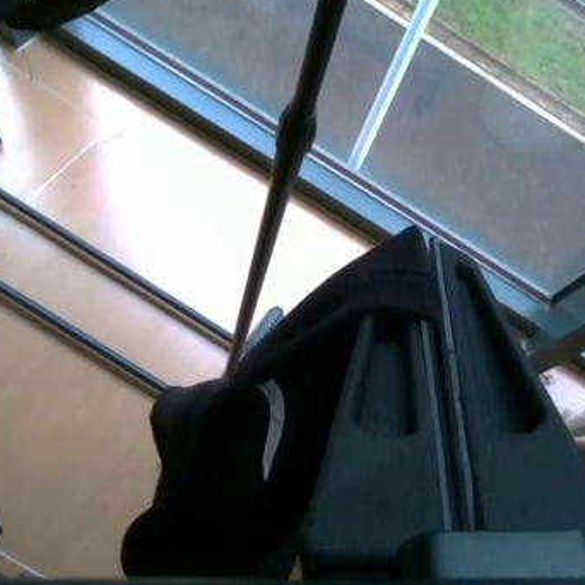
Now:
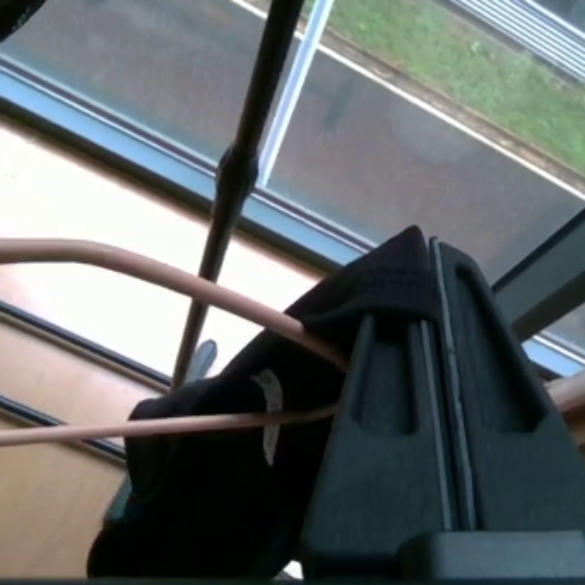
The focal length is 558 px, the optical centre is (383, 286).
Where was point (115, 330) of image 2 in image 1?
[193, 288]
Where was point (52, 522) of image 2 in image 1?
[117, 457]
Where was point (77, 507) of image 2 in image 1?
[141, 446]
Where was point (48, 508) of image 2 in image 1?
[116, 444]
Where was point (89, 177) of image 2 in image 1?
[187, 142]
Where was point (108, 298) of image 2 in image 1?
[190, 257]
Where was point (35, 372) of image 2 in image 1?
[118, 317]
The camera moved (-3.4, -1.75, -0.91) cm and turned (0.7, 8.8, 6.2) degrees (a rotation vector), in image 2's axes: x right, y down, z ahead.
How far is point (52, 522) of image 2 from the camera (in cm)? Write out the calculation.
In image 1: (117, 457)
Lens distortion: too large to triangulate
Estimated depth ≈ 90.9 cm
